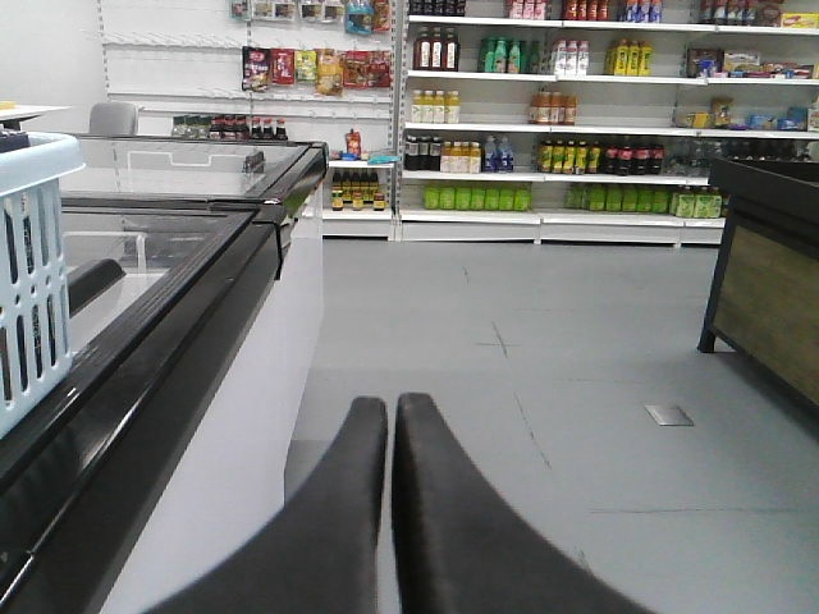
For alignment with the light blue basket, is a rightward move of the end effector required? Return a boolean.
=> false
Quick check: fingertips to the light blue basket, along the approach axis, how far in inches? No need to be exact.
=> Roughly 9 inches ahead of the tips.
